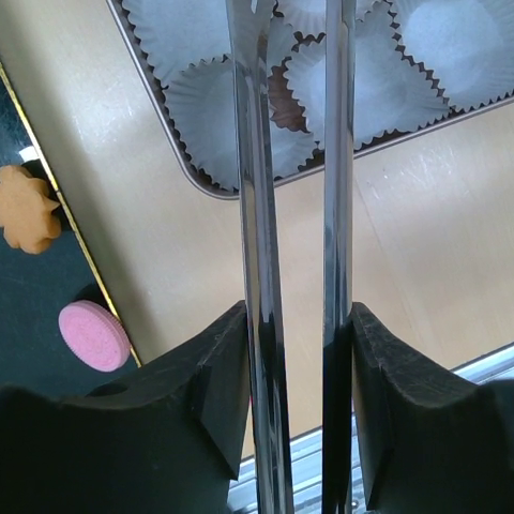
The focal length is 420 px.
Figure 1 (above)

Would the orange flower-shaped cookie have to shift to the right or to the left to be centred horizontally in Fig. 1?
Right.

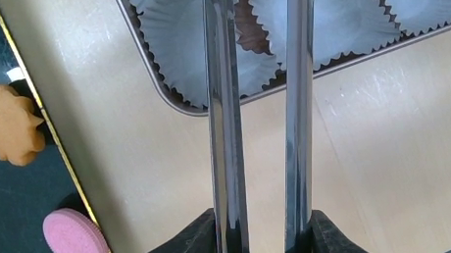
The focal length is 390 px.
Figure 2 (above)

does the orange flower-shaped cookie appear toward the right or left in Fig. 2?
Left.

